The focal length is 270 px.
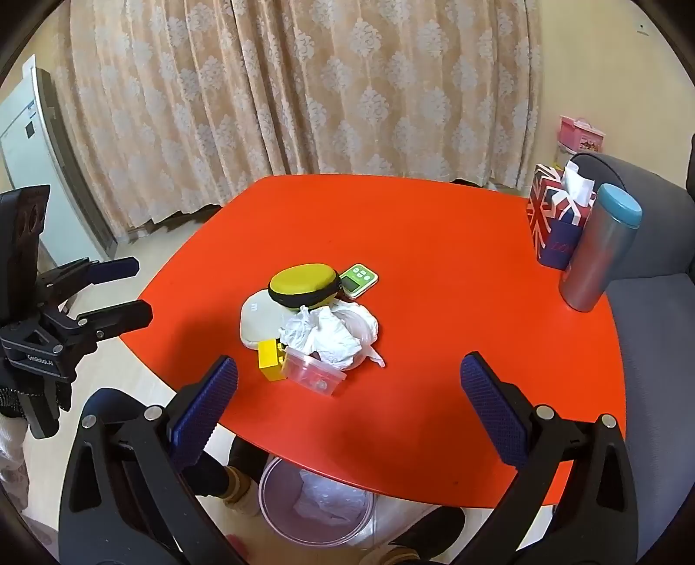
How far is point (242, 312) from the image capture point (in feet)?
1.00

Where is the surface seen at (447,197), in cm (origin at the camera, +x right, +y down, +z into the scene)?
(18.6, -15.7, 46.0)

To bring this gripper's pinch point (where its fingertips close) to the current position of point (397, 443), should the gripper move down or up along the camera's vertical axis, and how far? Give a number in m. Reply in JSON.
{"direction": "down", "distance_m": 0.104}

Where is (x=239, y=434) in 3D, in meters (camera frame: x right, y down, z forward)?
(-0.106, 0.150, 0.215)

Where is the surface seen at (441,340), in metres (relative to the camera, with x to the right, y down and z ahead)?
(0.098, 0.061, 0.265)

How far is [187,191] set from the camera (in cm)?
129.0

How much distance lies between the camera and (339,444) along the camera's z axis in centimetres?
20.4

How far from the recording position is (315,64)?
0.82 metres

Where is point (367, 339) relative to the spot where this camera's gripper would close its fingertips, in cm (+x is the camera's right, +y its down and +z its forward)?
(1.8, 1.8, 11.9)

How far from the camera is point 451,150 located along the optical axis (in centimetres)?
108.5

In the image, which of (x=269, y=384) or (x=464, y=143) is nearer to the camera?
(x=269, y=384)

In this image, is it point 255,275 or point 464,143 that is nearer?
point 255,275

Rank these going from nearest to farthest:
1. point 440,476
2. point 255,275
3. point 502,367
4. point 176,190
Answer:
point 440,476
point 502,367
point 255,275
point 176,190

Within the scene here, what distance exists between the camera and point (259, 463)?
53.3cm

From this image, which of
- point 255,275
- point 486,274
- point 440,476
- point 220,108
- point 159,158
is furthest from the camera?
point 159,158

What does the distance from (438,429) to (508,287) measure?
20.2cm

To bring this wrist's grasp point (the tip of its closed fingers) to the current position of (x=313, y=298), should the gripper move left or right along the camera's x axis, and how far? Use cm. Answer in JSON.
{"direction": "left", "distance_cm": 3.5}

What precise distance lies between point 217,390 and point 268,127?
122.4cm

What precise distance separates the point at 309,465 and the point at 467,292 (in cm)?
25.7

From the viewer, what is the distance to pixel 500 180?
1.16 meters

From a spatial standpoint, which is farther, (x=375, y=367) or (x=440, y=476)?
(x=375, y=367)

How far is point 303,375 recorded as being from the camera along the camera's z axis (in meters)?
0.21

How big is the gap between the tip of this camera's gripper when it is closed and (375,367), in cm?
13.7

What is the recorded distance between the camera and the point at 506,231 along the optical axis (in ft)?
1.23

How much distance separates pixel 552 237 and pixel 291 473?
2.158ft

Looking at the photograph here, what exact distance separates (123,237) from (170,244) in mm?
688

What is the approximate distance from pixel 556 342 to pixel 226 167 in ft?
4.54
